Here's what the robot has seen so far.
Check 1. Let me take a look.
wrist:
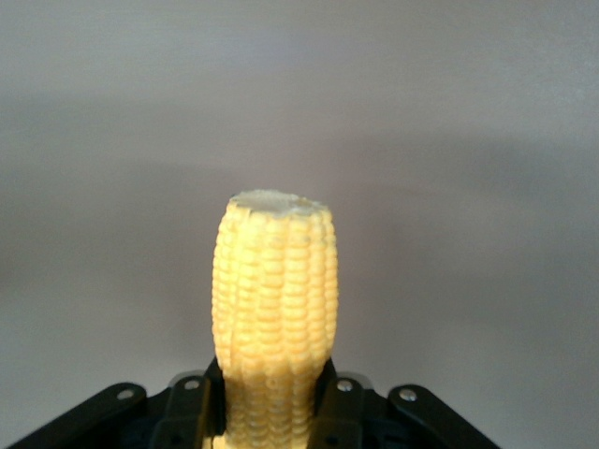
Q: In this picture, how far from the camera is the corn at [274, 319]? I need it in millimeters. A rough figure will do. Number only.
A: 113
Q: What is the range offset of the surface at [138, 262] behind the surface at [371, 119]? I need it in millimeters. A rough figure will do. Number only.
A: 46
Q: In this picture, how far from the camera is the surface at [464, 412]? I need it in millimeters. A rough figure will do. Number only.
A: 285
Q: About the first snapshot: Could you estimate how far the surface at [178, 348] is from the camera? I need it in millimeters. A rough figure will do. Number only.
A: 286
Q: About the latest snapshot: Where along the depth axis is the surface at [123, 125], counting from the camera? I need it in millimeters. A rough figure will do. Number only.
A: 229
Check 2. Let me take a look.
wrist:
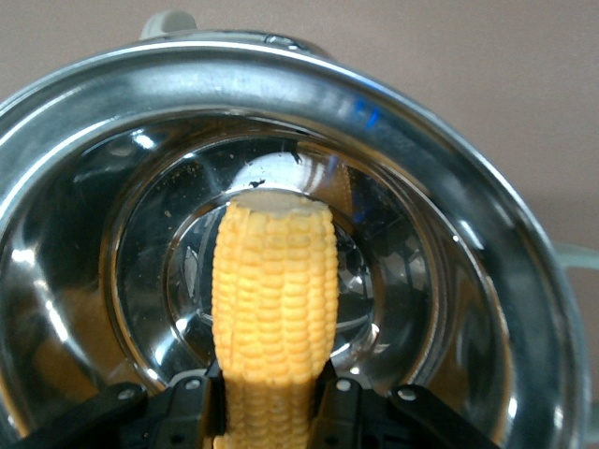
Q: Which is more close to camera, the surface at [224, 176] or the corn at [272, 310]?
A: corn at [272, 310]
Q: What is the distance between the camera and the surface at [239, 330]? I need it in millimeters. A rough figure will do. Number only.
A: 115
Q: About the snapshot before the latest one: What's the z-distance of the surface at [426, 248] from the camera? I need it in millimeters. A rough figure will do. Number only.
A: 241
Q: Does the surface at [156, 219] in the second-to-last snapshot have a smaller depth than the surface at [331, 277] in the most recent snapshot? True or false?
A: False.
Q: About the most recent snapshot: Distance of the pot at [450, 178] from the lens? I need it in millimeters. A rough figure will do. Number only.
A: 102
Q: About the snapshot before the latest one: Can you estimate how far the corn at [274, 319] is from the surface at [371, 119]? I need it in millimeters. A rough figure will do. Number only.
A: 147
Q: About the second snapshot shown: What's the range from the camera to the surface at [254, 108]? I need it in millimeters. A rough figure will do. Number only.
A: 107
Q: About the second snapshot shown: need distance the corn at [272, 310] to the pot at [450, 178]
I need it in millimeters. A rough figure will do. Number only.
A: 66
